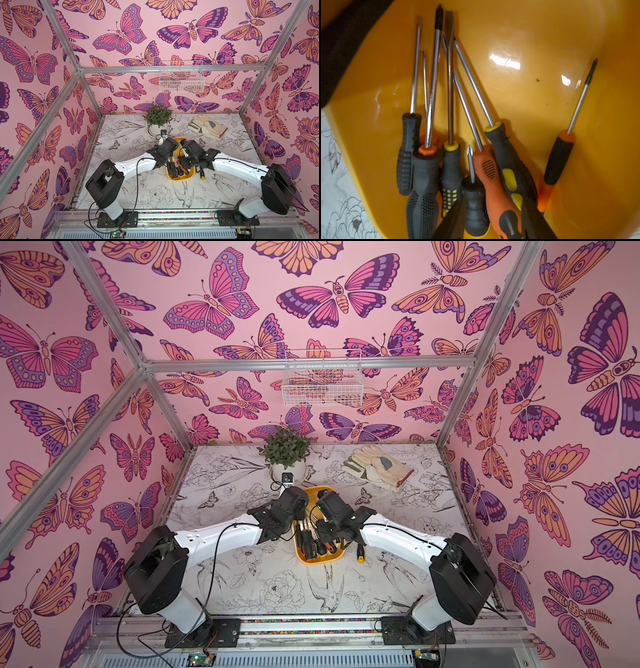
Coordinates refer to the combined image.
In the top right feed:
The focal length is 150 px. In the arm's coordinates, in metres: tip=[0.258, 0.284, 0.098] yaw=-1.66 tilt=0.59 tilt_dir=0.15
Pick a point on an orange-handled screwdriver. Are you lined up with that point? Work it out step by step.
Orange-handled screwdriver: at (496, 185)
Spot straight below the gripper: (500, 189)
Gap right in the picture ≈ -0.003 m
Gap up in the picture ≈ 0.003 m
Picture right, in the arm's axes = (cos(yaw), sin(yaw)) = (cos(-1.66), sin(-1.66)) = (-0.089, -0.996)
Picture up, in the arm's axes = (-sin(yaw), cos(yaw)) = (0.996, -0.089)
Move = gap right * picture right + gap up * picture up = -0.003 * (-0.089, -0.996) + 0.003 * (0.996, -0.089) = (0.003, 0.003) m
Target = tip + move = (0.258, 0.284) + (0.003, 0.003) = (0.261, 0.287) m
Length of the move = sqrt(0.003^2 + 0.003^2) = 0.004 m
Lined up (within 0.02 m)? 0.004 < 0.02, so yes
